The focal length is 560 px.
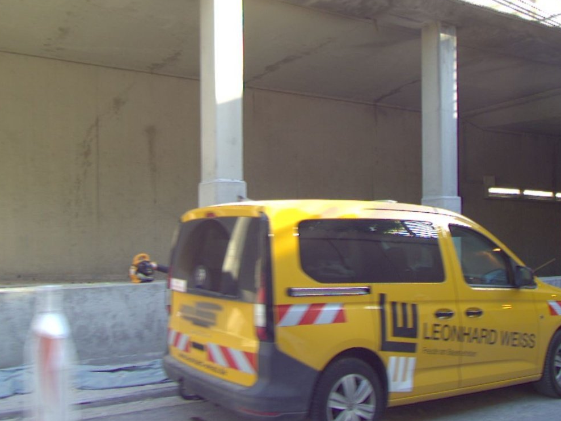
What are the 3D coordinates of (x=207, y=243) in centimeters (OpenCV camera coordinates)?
(-55, 23, 412)

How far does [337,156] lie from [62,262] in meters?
7.31

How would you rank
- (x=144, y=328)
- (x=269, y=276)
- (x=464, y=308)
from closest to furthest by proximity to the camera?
(x=269, y=276) < (x=464, y=308) < (x=144, y=328)

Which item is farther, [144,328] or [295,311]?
[144,328]

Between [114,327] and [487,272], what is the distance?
386 centimetres

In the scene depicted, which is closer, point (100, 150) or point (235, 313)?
point (235, 313)

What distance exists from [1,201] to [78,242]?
1594mm

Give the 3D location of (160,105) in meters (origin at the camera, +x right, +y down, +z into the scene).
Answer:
(-2.55, -2.12, 11.66)

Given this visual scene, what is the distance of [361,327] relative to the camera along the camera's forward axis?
4.06 metres

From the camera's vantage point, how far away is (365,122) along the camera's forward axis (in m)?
15.0

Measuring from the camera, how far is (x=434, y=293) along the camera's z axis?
4597 mm

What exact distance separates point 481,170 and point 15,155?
13340 mm

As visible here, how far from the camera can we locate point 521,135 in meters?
18.8

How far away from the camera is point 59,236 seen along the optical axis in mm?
10283

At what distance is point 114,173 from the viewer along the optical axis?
11.0 m

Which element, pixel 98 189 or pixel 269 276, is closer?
pixel 269 276

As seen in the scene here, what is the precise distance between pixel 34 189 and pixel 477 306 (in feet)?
26.9

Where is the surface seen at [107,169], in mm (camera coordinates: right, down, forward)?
(-3468, -785, 10896)

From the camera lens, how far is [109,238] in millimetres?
10865

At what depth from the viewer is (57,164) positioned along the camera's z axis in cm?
1033

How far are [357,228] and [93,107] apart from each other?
8.06 m

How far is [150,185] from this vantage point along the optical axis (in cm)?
1145

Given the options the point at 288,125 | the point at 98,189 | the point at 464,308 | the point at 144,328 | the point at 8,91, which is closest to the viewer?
the point at 464,308
